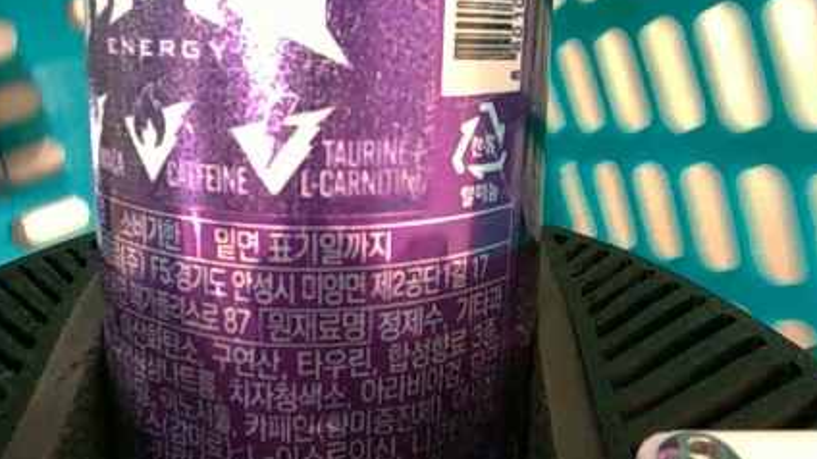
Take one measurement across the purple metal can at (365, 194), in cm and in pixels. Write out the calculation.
Physical span ≈ 5.3 cm
Edge pixels: (97, 194), (538, 194)
Span in the image = 538 − 97 = 441 px
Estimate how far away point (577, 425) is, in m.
0.08
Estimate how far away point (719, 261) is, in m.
0.17
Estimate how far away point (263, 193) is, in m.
0.08
